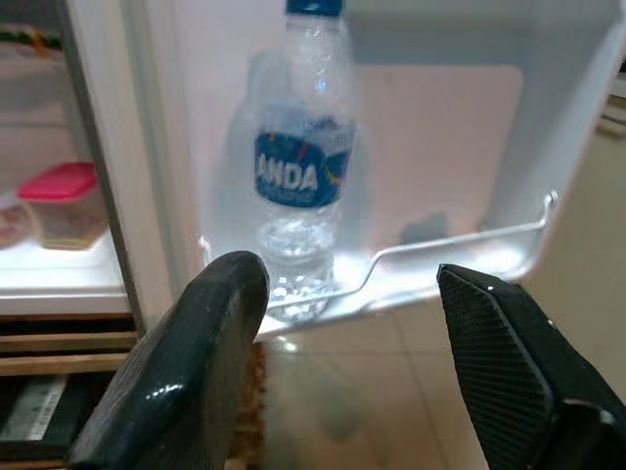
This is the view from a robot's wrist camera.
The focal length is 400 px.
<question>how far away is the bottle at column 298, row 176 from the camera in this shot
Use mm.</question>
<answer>229mm</answer>
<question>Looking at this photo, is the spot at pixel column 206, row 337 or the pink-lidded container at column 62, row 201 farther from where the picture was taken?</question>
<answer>The pink-lidded container at column 62, row 201</answer>
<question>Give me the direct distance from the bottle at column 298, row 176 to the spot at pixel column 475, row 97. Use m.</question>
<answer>0.19m</answer>
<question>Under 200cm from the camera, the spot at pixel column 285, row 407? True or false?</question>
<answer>True</answer>
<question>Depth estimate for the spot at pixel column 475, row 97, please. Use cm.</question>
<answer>32cm</answer>
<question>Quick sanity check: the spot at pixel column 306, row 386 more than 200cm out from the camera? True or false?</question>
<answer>False</answer>
